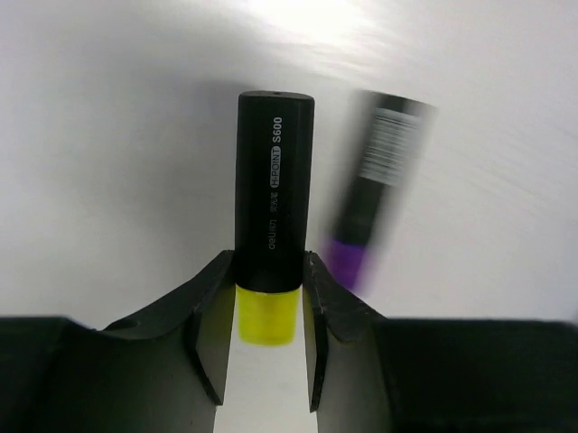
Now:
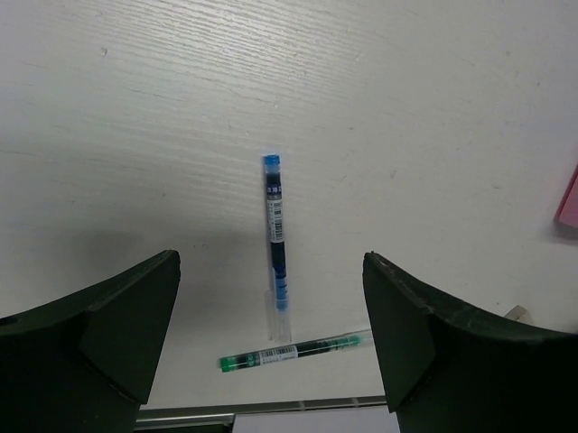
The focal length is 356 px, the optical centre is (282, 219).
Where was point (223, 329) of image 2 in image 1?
out of view
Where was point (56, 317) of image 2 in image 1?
on the gripper
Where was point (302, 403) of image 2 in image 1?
out of view
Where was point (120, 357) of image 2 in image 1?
on the gripper
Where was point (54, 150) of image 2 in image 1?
out of view
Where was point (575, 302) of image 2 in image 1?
out of view
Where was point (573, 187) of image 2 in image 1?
hidden
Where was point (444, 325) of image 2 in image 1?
on the gripper
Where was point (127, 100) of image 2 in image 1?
out of view
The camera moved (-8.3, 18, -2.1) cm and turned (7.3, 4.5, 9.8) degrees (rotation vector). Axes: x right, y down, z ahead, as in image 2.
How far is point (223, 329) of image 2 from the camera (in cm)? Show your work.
In image 1: out of view, so can't triangulate
Depth ≈ 25.7 cm
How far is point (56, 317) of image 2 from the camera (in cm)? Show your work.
In image 1: it moves with the camera, so can't triangulate
Depth ≈ 7.8 cm
